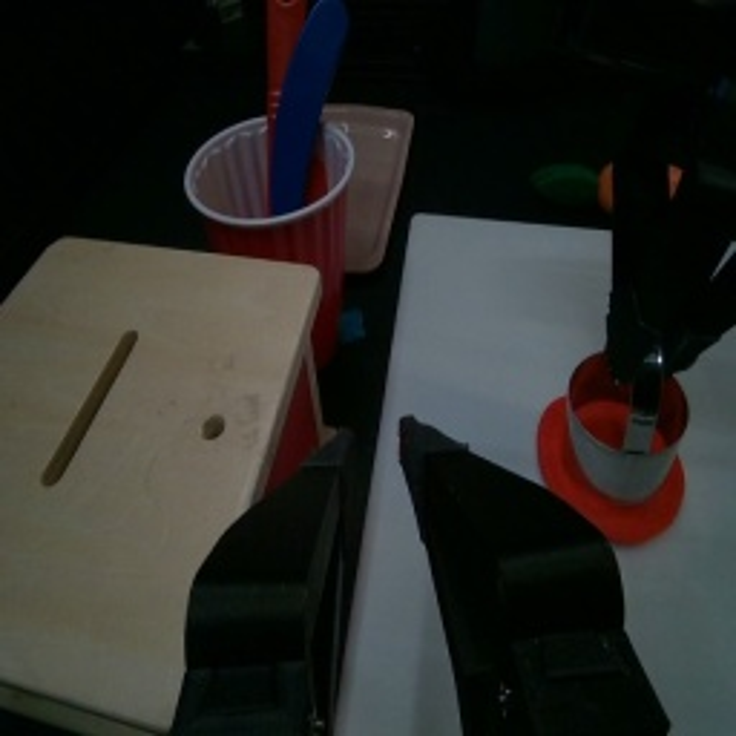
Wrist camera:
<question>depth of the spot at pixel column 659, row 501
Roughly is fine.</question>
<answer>9 in</answer>
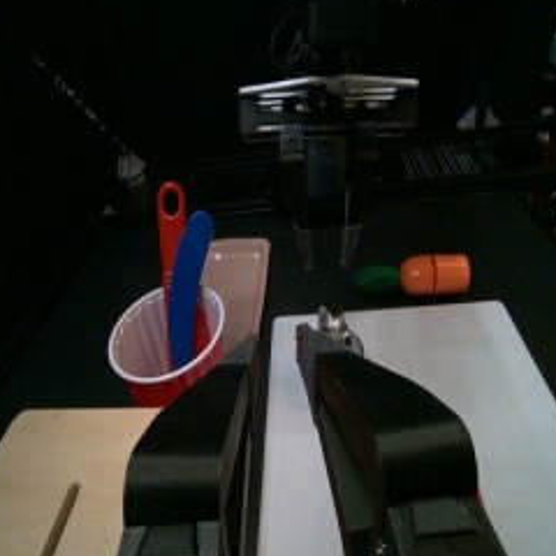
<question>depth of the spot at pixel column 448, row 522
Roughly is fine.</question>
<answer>3 in</answer>
